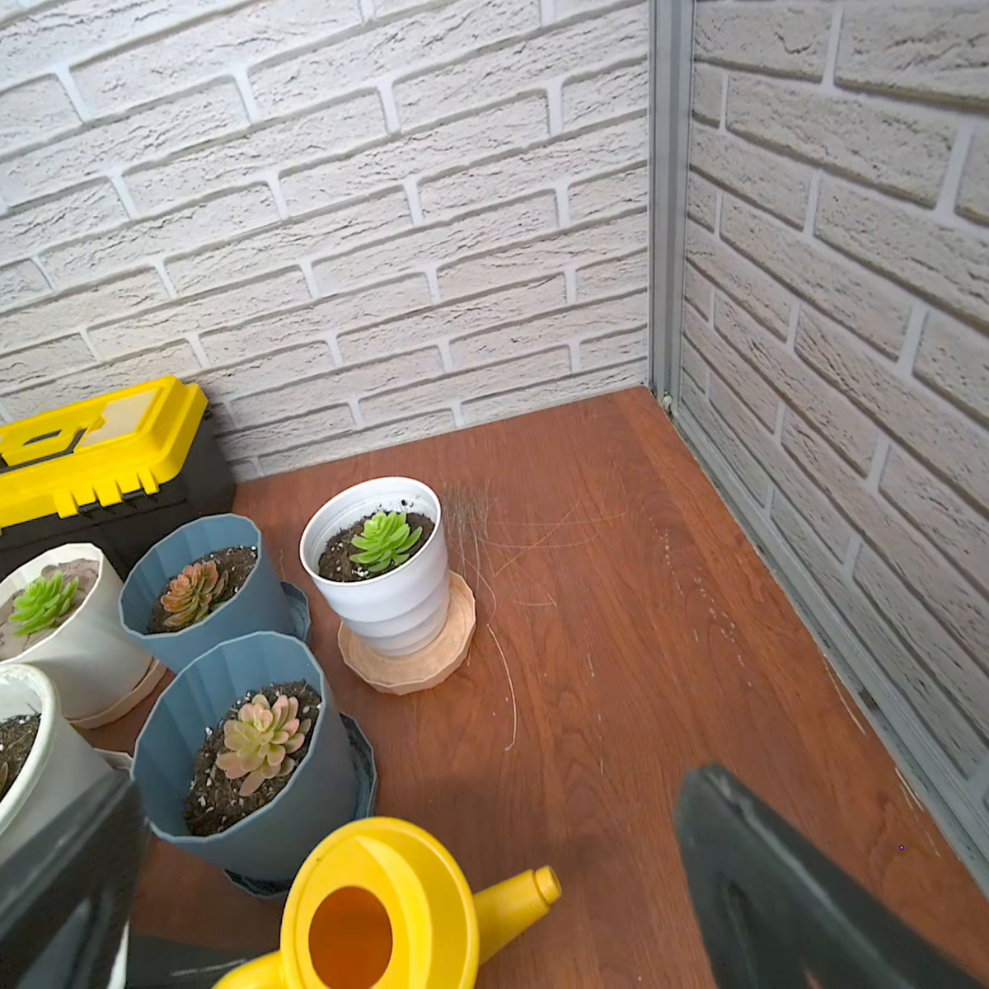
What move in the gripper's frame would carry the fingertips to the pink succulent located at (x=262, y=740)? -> left by 10.9 centimeters / down by 23.3 centimeters / forward by 20.9 centimeters
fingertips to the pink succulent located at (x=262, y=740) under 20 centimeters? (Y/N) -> N
